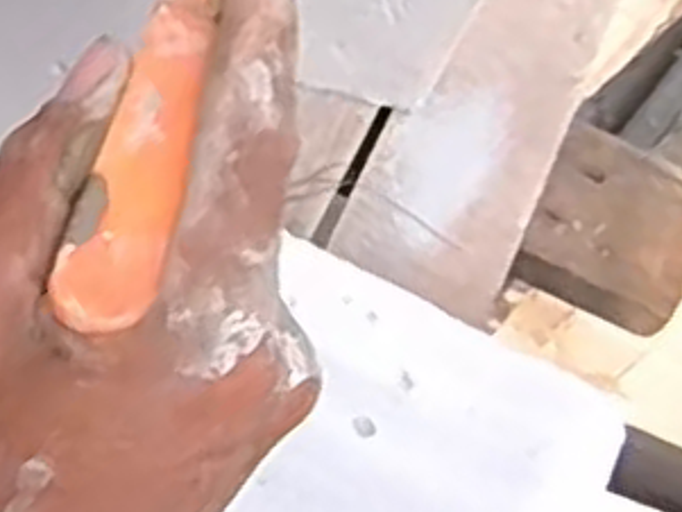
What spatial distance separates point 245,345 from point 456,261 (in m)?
0.66

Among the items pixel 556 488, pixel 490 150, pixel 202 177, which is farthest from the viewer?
pixel 490 150

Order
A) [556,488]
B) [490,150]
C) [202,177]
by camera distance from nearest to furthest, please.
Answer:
[202,177], [556,488], [490,150]

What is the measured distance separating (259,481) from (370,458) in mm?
65

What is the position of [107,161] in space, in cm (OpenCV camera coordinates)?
(-4.7, -1.9, 26.5)

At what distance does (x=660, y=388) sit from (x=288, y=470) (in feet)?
5.31

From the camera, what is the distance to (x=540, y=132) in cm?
96.2

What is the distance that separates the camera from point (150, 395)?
9.85 inches

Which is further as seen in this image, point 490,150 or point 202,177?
point 490,150

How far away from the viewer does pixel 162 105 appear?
0.889ft

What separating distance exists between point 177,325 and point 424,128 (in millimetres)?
716

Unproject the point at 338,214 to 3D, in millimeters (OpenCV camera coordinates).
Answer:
(-3, -28, 915)

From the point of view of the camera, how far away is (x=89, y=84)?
0.27m

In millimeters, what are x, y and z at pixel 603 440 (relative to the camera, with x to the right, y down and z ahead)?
(147, 106, 813)

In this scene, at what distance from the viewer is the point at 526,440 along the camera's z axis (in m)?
0.80

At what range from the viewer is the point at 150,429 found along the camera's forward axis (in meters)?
0.25

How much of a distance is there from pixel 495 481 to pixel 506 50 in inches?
13.42

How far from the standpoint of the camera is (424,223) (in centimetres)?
92.2

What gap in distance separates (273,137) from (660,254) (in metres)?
0.80

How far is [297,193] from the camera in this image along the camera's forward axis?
0.91 m

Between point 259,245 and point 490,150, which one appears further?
point 490,150

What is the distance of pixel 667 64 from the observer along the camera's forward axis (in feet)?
5.65
